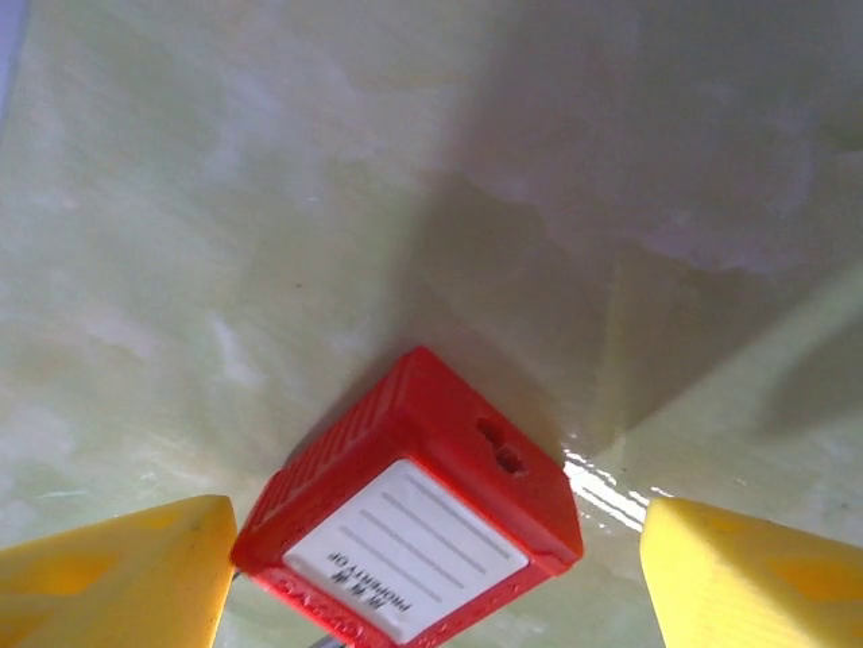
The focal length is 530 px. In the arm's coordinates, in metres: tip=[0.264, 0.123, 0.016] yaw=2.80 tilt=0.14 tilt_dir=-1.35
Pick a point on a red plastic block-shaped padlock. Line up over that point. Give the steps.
Red plastic block-shaped padlock: at (424, 513)
Going straight down, the gripper lands at: (437, 489)
Gap right in the image ~ -0.001 m
Gap up in the image ~ 0.008 m (measured parallel to the ground, though from here the point appears below the landing spot)
Image right, in the arm's axes = (cos(yaw), sin(yaw)) = (cos(2.80), sin(2.80)) = (-0.942, 0.335)
Image up, in the arm's axes = (-sin(yaw), cos(yaw)) = (-0.335, -0.942)
Move = gap right * image right + gap up * image up = -0.001 * (-0.942, 0.335) + 0.008 * (-0.335, -0.942) = (-0.002, -0.008) m
Goal = tip + move = (0.264, 0.123) + (-0.002, -0.008) = (0.262, 0.115) m
Distance to move = sqrt((-0.002)**2 + (-0.008)**2) = 0.008 m
Already lined up (within 0.02 m)? 0.008 < 0.02, so yes
